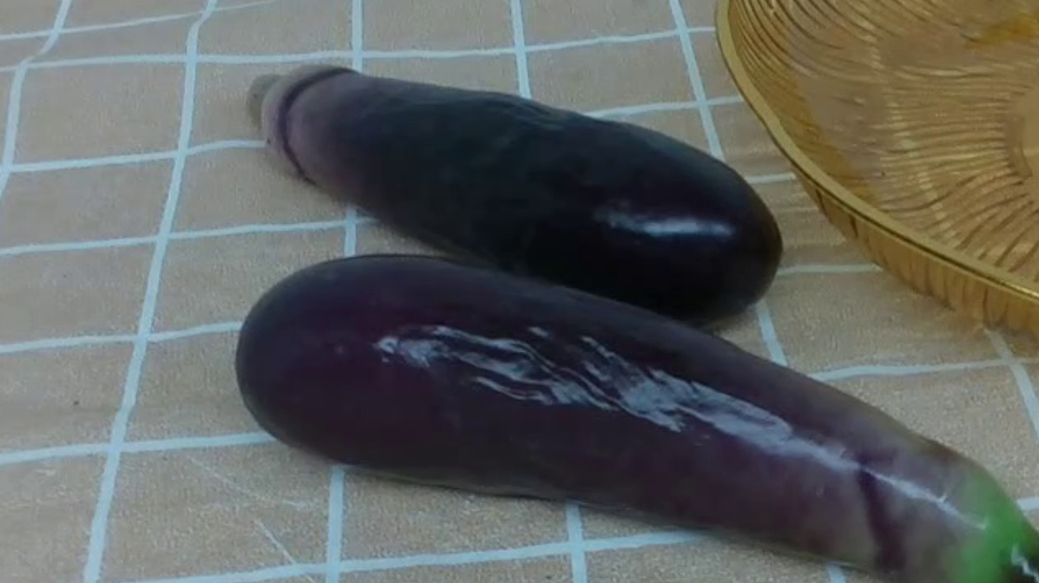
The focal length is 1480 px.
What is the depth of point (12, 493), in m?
0.31
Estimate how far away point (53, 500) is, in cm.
31.1
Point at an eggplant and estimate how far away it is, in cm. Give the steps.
Location: (458, 375)
Opposite edges: (241, 326), (1019, 507)
Size in the image = sqrt((1019 - 241)^2 + (507 - 326)^2) = 799 px
Actual size: about 15.2 cm
Depth = focal length * actual size / size in the image = 1480 * 15.2 / 799 = 28.2 cm
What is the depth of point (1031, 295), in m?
0.29
